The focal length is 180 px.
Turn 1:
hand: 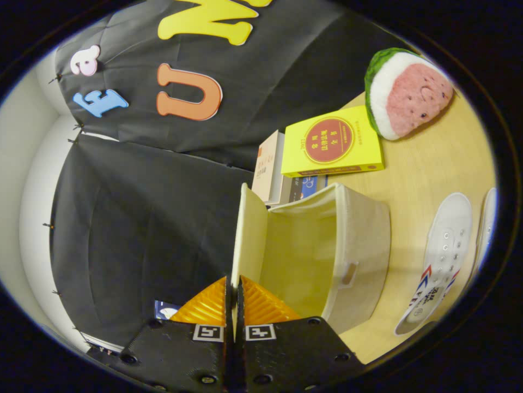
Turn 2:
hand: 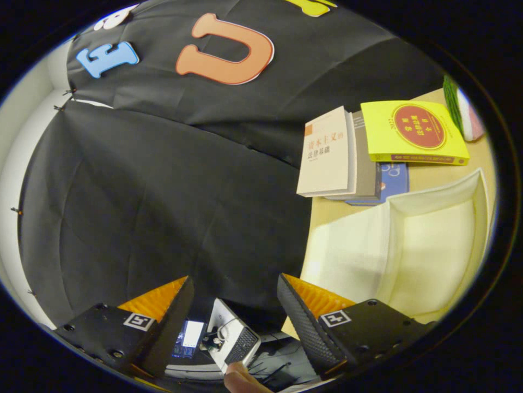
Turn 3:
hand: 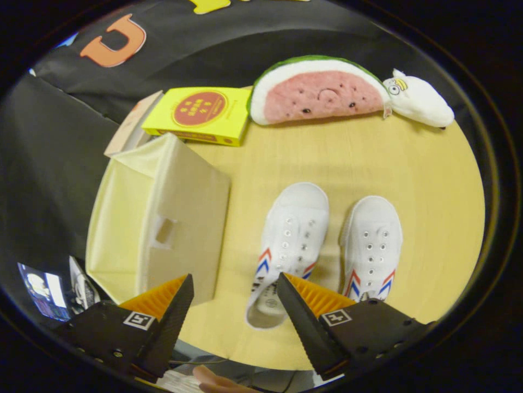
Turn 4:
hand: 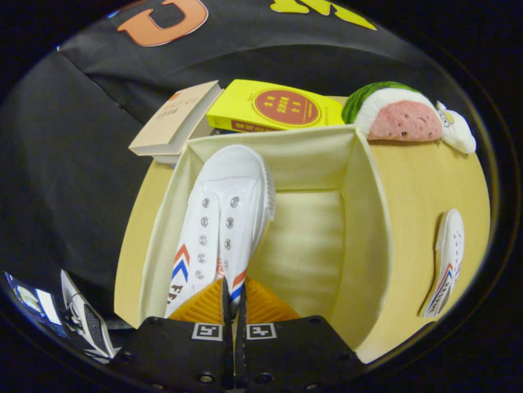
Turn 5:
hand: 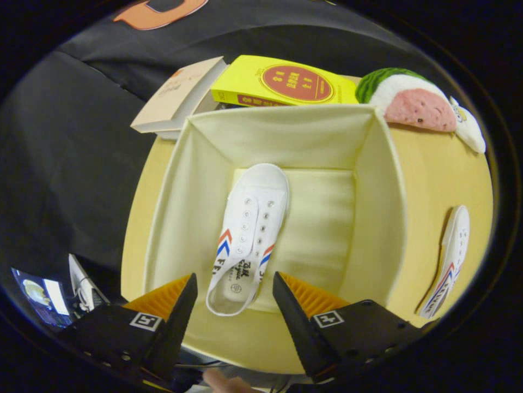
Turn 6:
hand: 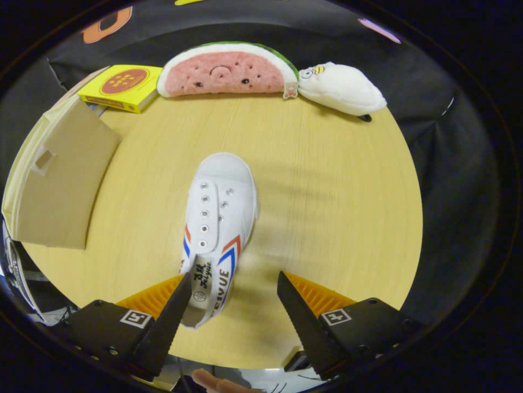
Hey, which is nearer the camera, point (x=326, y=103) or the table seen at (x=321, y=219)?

The table seen at (x=321, y=219)

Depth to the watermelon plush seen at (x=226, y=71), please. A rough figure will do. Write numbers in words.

Twenty-three centimetres

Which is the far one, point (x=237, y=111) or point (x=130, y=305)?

Point (x=237, y=111)

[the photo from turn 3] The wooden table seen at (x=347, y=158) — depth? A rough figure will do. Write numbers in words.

Twenty-six centimetres

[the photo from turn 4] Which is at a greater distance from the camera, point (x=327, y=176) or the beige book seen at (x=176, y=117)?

The beige book seen at (x=176, y=117)

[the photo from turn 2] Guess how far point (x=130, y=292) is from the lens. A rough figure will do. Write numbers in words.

Fifty-five centimetres

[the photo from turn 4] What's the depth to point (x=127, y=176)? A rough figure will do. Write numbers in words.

Sixty centimetres

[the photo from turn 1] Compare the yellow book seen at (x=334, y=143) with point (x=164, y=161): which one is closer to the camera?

The yellow book seen at (x=334, y=143)

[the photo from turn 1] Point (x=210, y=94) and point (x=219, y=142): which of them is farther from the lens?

Point (x=219, y=142)

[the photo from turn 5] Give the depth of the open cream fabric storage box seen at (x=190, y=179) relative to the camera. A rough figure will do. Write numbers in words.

Seventeen centimetres

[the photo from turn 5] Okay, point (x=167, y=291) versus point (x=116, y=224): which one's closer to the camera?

Point (x=167, y=291)

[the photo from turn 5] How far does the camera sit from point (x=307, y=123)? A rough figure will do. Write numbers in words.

Fifteen centimetres

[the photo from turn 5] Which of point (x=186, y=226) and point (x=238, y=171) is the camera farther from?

Point (x=238, y=171)

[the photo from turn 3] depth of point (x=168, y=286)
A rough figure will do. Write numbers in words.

Ten centimetres

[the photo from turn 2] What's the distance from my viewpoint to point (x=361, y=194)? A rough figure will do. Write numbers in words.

Thirty-four centimetres

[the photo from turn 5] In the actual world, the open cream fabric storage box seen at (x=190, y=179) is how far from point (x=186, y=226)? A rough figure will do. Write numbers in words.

Six centimetres

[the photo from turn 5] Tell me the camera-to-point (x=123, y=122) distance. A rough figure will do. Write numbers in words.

Forty-nine centimetres

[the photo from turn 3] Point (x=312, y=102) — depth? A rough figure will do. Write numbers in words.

Twenty-three centimetres

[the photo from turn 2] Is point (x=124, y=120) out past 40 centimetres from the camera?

Yes

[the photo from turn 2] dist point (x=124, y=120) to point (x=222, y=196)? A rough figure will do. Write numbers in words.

Sixty-seven centimetres

